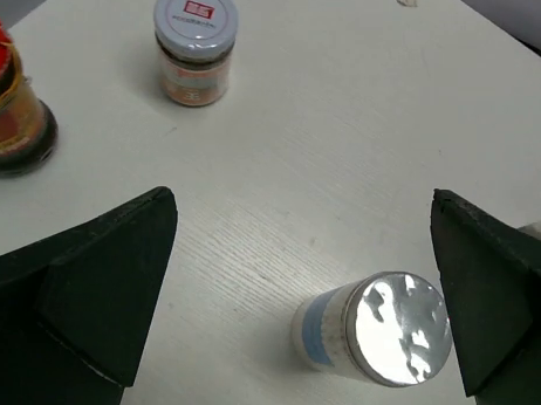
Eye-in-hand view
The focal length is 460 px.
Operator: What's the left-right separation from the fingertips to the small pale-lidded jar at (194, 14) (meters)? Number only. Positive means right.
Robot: -0.087
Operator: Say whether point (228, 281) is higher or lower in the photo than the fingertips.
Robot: lower
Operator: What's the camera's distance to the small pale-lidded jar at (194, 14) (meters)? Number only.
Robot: 0.338
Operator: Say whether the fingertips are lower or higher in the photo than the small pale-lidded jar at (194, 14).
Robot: lower
